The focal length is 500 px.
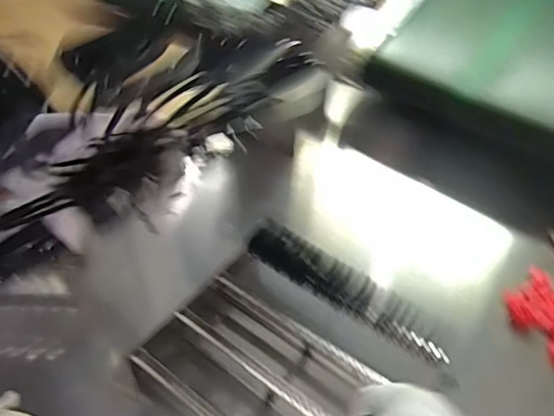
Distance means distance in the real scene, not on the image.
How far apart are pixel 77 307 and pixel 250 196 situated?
0.349 metres

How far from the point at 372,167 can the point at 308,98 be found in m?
0.193

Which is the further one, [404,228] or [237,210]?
[404,228]

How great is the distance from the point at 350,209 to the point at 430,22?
413 mm

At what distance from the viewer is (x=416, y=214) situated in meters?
0.996

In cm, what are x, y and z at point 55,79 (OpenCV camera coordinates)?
(-10.6, -6.2, 24.0)

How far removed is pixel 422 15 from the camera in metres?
1.035

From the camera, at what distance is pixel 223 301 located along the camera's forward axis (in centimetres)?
71.2

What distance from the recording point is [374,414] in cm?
43.5

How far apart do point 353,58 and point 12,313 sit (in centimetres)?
74.5

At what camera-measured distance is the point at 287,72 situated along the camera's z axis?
99.2cm

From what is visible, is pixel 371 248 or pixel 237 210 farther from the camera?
pixel 371 248

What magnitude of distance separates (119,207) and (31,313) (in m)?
0.401

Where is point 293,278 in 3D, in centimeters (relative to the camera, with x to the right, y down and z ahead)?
(2.3, 9.6, 69.0)

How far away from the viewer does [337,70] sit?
3.238 ft

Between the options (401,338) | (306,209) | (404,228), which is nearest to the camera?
(401,338)

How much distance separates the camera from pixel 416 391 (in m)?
0.427

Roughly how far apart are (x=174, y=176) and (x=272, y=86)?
0.670 m

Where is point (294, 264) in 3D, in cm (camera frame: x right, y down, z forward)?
(2.4, 7.7, 68.8)

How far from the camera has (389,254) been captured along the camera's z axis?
43.40 inches

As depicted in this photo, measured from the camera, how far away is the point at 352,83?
1.001 metres

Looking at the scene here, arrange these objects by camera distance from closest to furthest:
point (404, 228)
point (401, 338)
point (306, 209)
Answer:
point (401, 338)
point (306, 209)
point (404, 228)

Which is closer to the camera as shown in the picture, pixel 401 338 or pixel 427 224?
pixel 401 338
